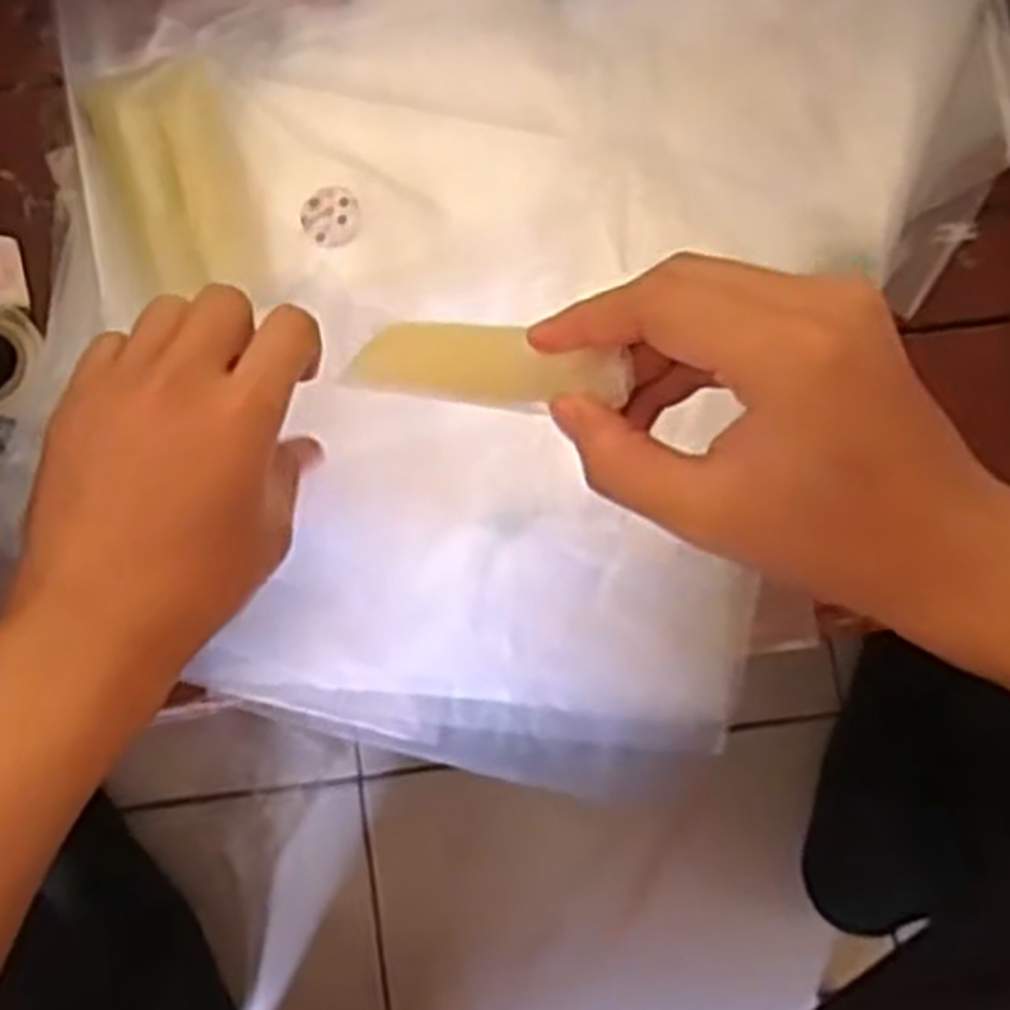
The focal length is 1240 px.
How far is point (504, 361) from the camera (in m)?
0.376
